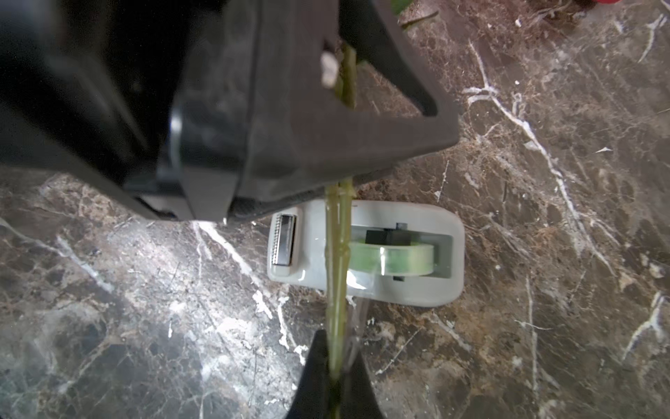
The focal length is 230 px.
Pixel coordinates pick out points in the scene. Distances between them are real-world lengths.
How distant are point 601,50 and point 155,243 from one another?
425 millimetres

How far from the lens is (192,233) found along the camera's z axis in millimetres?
161

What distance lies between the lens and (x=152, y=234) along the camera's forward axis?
0.16 metres

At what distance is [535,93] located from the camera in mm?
214

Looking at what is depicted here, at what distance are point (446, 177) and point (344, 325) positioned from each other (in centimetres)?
15.5

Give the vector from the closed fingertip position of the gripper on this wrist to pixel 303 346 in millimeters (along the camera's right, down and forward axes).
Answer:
(-22, 39, 67)

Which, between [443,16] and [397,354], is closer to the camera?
[397,354]

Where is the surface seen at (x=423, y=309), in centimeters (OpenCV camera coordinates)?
(6.8, 7.1, 17.7)

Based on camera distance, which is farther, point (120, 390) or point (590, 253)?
point (590, 253)

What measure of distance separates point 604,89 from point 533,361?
0.25 m

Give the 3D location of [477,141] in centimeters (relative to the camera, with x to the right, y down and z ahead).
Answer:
(12.2, -5.3, 19.9)

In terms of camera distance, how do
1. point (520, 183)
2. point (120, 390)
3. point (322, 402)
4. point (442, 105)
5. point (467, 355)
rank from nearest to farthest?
point (322, 402) < point (442, 105) < point (120, 390) < point (467, 355) < point (520, 183)

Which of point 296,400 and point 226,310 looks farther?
point 226,310

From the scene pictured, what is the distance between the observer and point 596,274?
0.662ft

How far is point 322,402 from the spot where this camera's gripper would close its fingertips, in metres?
0.03

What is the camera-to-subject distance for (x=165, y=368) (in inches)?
5.92

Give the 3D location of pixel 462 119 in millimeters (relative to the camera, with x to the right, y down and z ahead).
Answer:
(110, -71, 200)

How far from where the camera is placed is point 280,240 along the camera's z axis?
0.453ft

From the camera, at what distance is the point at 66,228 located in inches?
5.95

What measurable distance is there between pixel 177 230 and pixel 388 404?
0.18 m

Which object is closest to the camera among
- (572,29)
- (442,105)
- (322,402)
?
(322,402)

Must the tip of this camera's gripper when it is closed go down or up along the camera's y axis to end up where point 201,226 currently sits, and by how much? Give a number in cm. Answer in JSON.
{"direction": "up", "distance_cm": 3.9}

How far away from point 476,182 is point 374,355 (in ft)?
0.50

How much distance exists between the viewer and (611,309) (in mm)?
200

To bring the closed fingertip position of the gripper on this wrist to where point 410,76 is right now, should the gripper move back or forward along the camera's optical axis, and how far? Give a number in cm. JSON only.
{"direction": "back", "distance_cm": 2.1}

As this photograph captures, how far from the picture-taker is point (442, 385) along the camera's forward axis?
0.17 meters

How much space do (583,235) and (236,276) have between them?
289 mm
